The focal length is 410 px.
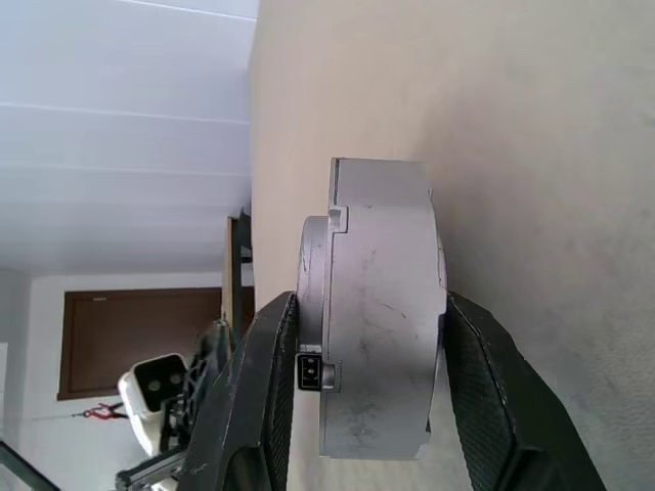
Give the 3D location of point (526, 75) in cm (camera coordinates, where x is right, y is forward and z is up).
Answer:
(5.8, 11.3, 4.8)

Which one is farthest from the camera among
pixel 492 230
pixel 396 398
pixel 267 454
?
pixel 492 230

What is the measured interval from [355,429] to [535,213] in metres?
0.07

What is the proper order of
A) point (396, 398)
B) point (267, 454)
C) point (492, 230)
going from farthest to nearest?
point (492, 230)
point (396, 398)
point (267, 454)

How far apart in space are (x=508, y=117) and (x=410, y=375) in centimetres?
8.2

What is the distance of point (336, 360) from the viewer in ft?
0.28

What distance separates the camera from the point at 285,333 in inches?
3.09

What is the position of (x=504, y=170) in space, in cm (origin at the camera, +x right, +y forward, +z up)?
(5.4, 11.8, 2.2)

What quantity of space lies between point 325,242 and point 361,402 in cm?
3.6

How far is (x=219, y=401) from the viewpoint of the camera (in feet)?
0.22

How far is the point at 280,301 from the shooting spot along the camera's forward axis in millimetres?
90

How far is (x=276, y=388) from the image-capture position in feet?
0.23

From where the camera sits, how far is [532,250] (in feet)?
0.35

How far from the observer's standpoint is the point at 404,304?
3.27 inches

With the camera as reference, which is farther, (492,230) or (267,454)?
(492,230)

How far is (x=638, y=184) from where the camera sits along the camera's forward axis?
84 mm

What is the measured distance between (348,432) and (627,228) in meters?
0.07

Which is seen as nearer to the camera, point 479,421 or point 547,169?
point 479,421

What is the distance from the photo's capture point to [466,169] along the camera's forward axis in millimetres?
135

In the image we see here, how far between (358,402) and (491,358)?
30mm

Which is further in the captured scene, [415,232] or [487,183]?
[487,183]

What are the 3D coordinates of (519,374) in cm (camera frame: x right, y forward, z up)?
(3.4, 7.0, -2.3)

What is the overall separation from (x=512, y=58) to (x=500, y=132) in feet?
0.07
